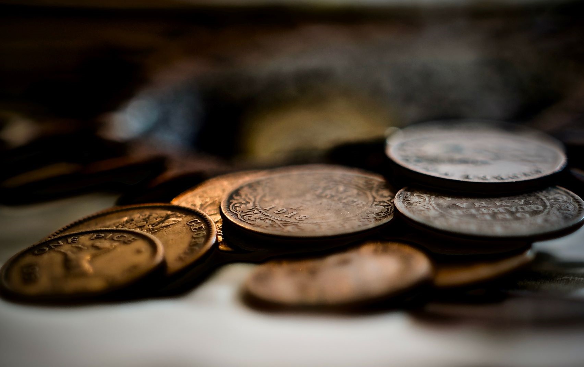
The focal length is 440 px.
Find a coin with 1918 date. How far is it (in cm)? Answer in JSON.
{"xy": [311, 202], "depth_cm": 6.6}
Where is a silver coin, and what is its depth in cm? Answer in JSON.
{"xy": [475, 153], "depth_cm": 7.8}
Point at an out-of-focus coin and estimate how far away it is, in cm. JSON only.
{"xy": [341, 276], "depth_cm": 5.0}
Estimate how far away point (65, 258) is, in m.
0.053
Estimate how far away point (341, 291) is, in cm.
4.8
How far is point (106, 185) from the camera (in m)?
0.079
